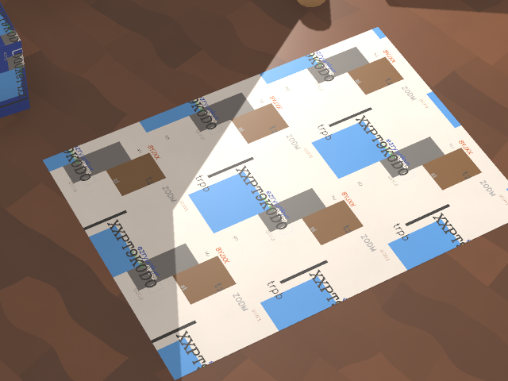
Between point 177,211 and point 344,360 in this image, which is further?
point 177,211

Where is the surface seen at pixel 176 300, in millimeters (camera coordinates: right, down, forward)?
(-53, 76, 924)

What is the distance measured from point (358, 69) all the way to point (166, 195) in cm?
19.6

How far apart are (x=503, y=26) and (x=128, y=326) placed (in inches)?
16.27

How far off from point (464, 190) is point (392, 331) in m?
0.138

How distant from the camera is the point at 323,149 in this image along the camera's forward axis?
1.011 metres

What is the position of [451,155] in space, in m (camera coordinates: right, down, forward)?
(0.149, -0.027, 1.013)

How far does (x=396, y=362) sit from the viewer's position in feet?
2.960

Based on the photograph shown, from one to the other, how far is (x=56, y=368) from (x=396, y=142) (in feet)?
1.026

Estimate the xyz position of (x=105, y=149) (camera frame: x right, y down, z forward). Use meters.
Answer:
(-0.111, -0.031, 1.001)

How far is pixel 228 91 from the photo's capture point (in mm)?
1042

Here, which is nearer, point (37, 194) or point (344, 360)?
point (344, 360)

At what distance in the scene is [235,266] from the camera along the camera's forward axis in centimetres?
94.3

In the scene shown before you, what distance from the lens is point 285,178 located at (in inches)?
39.06

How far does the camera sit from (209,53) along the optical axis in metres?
1.065

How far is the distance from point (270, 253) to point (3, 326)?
0.631 ft

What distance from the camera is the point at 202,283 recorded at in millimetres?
933

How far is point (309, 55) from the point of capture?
3.506ft

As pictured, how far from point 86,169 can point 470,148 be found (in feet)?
0.951

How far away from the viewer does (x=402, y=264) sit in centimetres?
95.0
